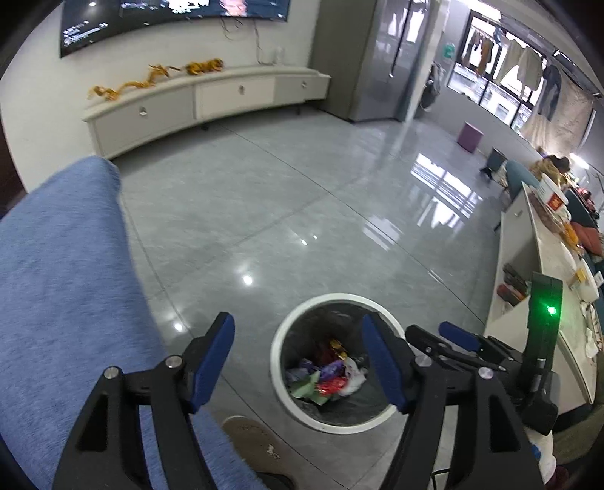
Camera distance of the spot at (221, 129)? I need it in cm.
135.6 cm
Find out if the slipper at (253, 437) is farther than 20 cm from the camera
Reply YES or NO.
YES
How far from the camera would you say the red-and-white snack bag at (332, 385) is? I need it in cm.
42.4 cm
